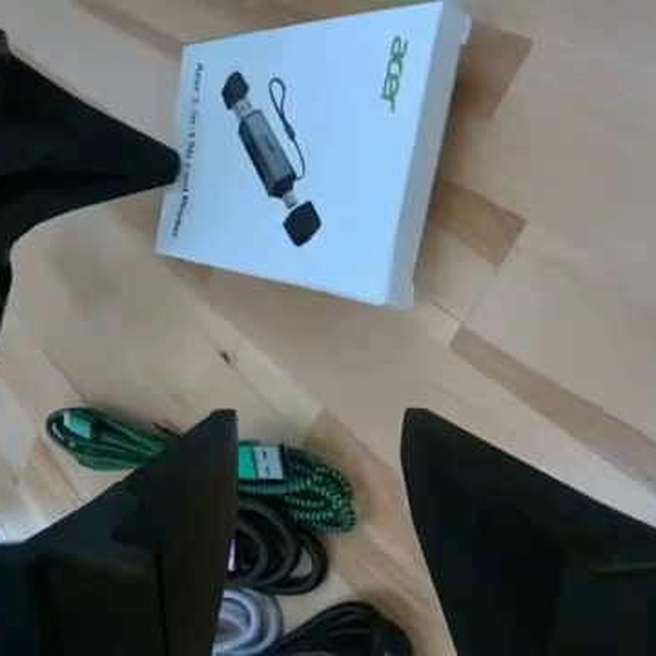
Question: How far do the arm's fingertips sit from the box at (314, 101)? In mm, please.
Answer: Roughly 125 mm

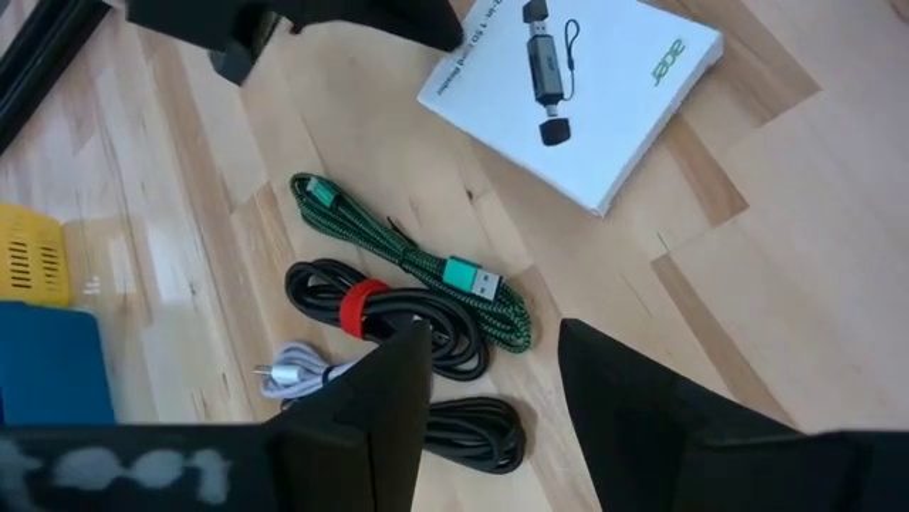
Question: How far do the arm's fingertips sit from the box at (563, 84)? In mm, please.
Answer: Roughly 147 mm

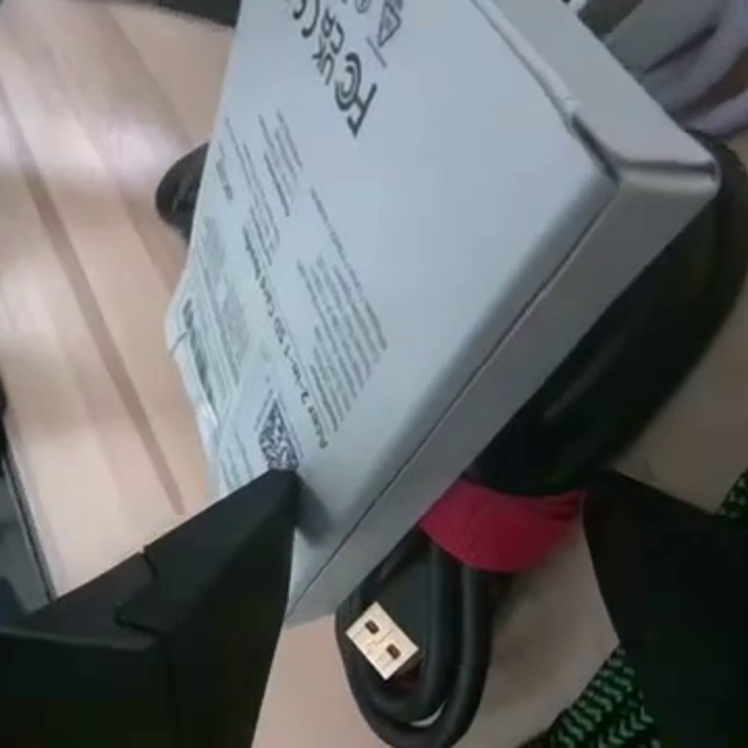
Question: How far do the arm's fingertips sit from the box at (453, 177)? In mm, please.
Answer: Roughly 56 mm

